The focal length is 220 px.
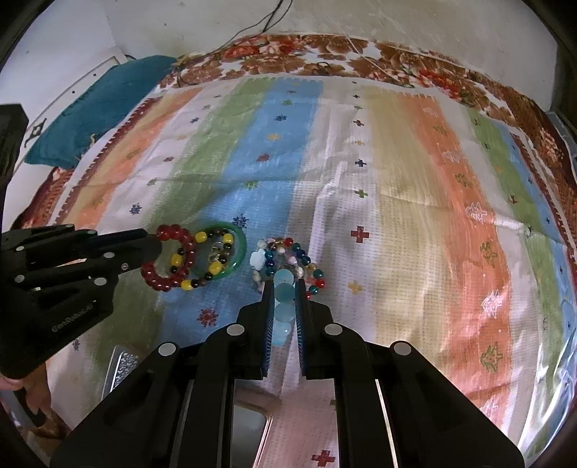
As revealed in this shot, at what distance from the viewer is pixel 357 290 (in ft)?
0.667

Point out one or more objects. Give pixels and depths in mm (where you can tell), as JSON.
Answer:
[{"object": "striped cloth", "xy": [415, 202], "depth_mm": 246}, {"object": "teal pillow", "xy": [97, 112]}]

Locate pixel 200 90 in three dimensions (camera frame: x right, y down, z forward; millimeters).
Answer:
(-249, -412, 499)

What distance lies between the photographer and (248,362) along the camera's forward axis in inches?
2.58

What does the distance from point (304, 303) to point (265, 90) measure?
51.0 centimetres

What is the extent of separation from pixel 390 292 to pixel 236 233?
181 mm

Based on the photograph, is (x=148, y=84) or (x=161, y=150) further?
(x=148, y=84)

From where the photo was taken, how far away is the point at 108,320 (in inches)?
7.61

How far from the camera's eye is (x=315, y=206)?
25.5 cm

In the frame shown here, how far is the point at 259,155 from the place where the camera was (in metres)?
0.317

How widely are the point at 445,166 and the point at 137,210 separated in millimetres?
500

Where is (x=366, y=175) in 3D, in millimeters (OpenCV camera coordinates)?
(104, -78, 273)

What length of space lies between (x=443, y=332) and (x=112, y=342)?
1.215ft

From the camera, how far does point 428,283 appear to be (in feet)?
0.646

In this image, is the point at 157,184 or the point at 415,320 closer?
the point at 415,320

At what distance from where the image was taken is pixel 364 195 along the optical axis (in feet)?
0.841

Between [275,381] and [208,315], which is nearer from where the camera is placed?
[275,381]

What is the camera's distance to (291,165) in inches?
11.69
